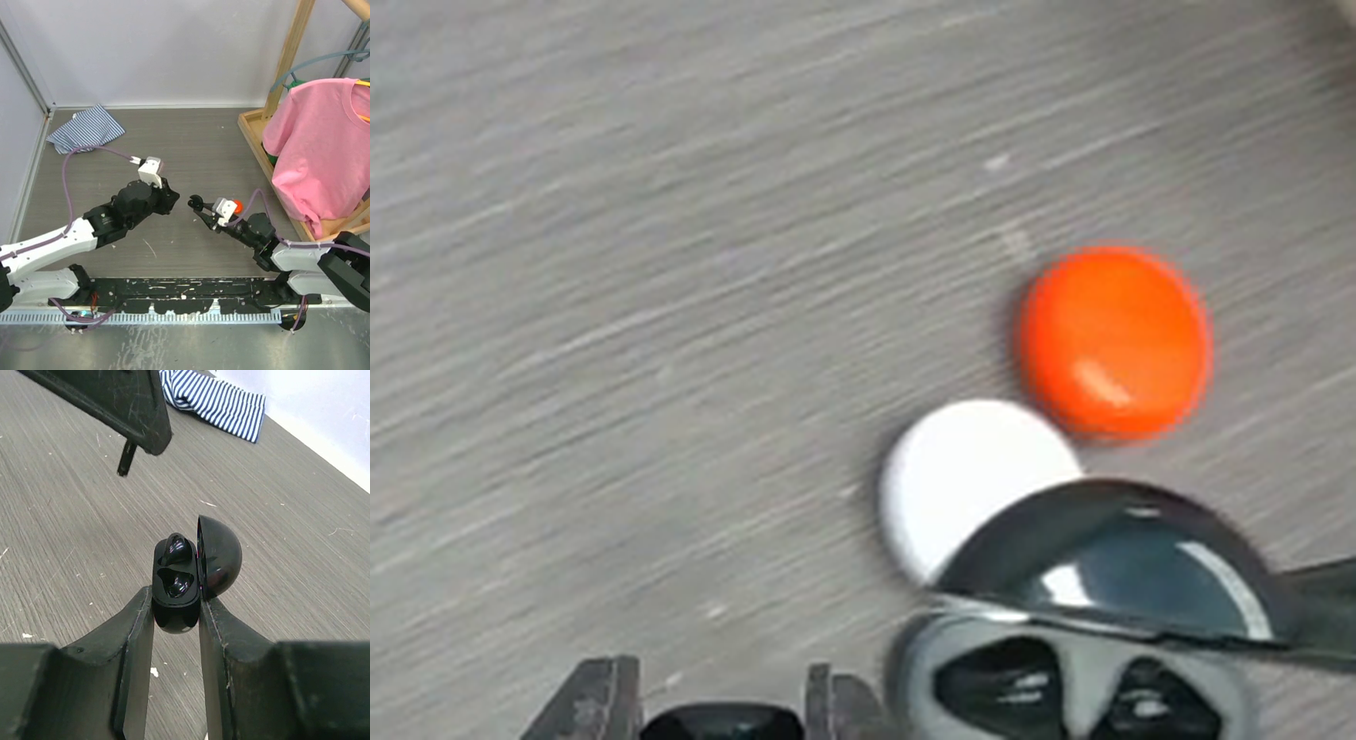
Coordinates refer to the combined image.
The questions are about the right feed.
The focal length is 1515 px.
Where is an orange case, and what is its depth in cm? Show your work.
Location: (1111, 341)
Opposite edges: (1011, 344), (1211, 344)
Size in pixels = 1211 − 1011 = 200 px
True size ≈ 5.1 cm
Distance from the camera = focal length × true size / size in pixels = 1515 × 5.1 / 200 = 38.6 cm
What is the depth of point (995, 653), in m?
0.19
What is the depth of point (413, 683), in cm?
30.9
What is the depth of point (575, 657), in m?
0.32
